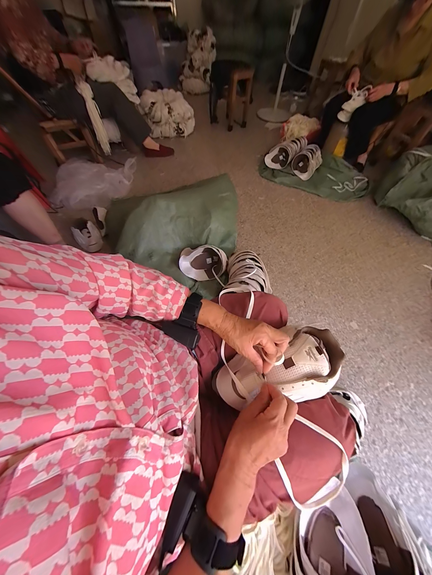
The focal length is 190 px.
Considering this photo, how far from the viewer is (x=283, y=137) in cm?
163.3

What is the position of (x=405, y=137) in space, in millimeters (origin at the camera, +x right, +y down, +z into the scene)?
(1373, -1085, 1385)

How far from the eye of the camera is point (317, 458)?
0.976ft

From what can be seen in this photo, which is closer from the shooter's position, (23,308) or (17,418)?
(17,418)

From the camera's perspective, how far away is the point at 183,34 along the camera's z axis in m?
1.551

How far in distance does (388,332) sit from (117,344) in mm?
1099

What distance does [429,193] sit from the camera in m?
1.131

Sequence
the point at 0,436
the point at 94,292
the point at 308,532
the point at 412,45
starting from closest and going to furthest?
the point at 0,436
the point at 94,292
the point at 308,532
the point at 412,45

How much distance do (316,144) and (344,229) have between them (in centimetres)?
81.3

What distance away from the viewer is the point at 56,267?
22.2 cm

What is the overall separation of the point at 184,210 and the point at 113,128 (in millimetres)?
934

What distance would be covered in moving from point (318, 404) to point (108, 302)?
15.94 inches

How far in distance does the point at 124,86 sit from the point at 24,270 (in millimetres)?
1397

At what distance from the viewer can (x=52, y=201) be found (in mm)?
1206

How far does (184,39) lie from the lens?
1.614 meters

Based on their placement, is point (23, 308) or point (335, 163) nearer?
point (23, 308)

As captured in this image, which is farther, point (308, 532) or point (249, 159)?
point (249, 159)

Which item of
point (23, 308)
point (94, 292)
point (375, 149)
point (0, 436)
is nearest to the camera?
point (0, 436)

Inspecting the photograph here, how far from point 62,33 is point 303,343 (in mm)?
1862

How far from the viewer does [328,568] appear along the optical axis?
0.461 m

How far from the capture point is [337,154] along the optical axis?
1425 mm

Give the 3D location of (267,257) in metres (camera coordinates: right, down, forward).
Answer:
(0.290, -0.170, 1.070)

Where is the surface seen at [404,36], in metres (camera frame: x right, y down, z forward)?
(1.094, -1.462, 1.112)
